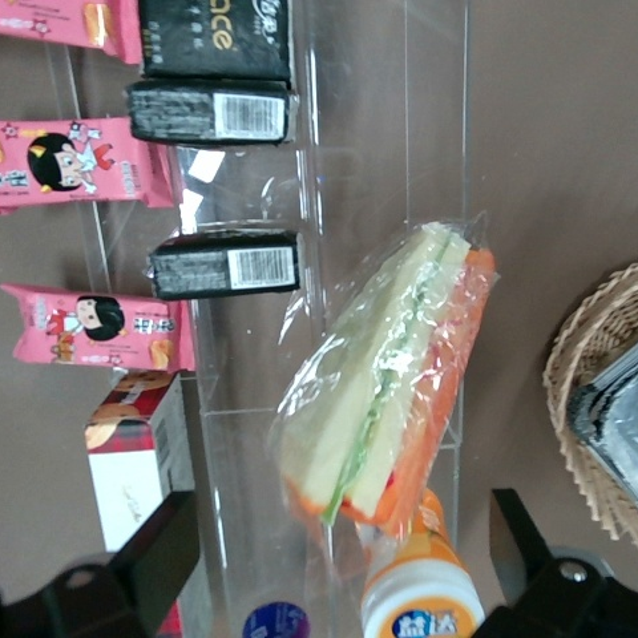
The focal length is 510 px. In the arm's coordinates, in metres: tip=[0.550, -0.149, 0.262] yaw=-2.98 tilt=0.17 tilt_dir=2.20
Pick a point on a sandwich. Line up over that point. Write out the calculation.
Sandwich: pixel (382, 391)
Where the gripper would land: (347, 459)
Offset right in the image: about 0.014 m
Offset up in the image: about 0.013 m
Image right, in the arm's axes = (cos(yaw), sin(yaw)) = (cos(-2.98), sin(-2.98)) = (-0.987, -0.161)
Image up, in the arm's axes = (-sin(yaw), cos(yaw)) = (0.161, -0.987)
Move = offset right * image right + offset up * image up = 0.014 * (-0.987, -0.161) + 0.013 * (0.161, -0.987) = (-0.012, -0.015) m
Goal = tip + move = (0.550, -0.149) + (-0.012, -0.015) = (0.538, -0.164) m
Distance to move = sqrt((-0.012)^2 + (-0.015)^2) = 0.019 m
Lined up already (within 0.02 m)? 0.019 < 0.02, so yes
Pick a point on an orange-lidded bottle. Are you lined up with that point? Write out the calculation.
Orange-lidded bottle: pixel (416, 605)
Where the gripper would land: (347, 459)
Offset right in the image: about 0.026 m
Offset up in the image: about -0.084 m
Image right, in the arm's axes = (cos(yaw), sin(yaw)) = (cos(-2.98), sin(-2.98)) = (-0.987, -0.161)
Image up, in the arm's axes = (-sin(yaw), cos(yaw)) = (0.161, -0.987)
Move = offset right * image right + offset up * image up = 0.026 * (-0.987, -0.161) + (-0.084) * (0.161, -0.987) = (-0.039, 0.079) m
Goal = tip + move = (0.550, -0.149) + (-0.039, 0.079) = (0.511, -0.070) m
Distance to move = sqrt((-0.039)^2 + 0.079^2) = 0.088 m
Lined up (within 0.02 m)? 0.088 >= 0.02, so no
